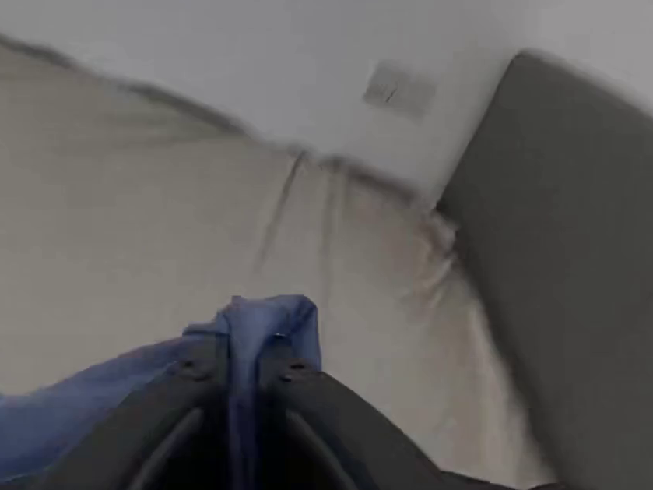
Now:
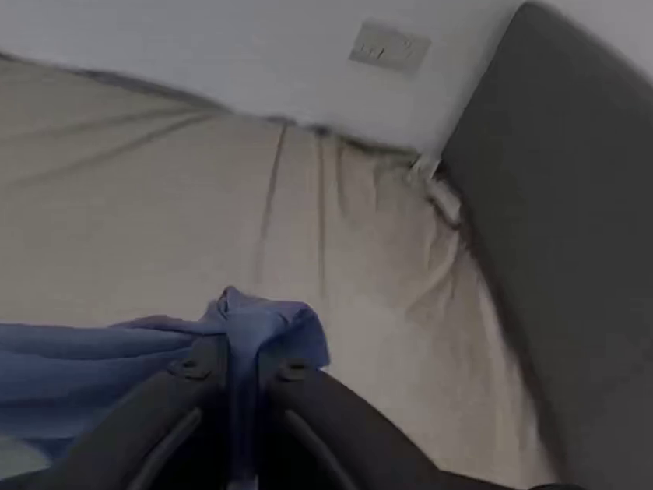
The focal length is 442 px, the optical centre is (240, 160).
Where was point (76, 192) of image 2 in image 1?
[116, 159]
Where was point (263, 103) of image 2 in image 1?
[284, 131]
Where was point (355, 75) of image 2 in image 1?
[367, 113]
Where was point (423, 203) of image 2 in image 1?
[421, 233]
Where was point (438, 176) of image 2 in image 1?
[437, 210]
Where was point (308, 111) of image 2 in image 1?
[324, 142]
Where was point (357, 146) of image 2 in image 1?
[366, 179]
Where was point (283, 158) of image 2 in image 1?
[295, 183]
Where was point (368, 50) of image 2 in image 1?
[381, 90]
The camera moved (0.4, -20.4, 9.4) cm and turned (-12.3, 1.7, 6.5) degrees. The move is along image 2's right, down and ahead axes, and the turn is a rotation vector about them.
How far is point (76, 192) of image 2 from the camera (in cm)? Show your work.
Match in image 1: (116, 159)
Lens distortion: too large to triangulate
Depth ≈ 71.2 cm
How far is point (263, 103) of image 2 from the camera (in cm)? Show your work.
Match in image 1: (284, 131)
Lens distortion: small
With the camera's turn undone = (284, 131) rotated by (12.3, -1.7, -6.5) degrees = (263, 29)
Shift in y = 29 - 103 = -74 px
Pixels from centre = 29 - 160 = -131 px
Depth = (focal length · move down - pixels from centre · move ahead) / shift = (442 · (-20.4) - (-131) · 9.4) / (-74) = (-9016.8 - (-1231.4)) / (-74) = -7785.4 / (-74) = 105.2 cm
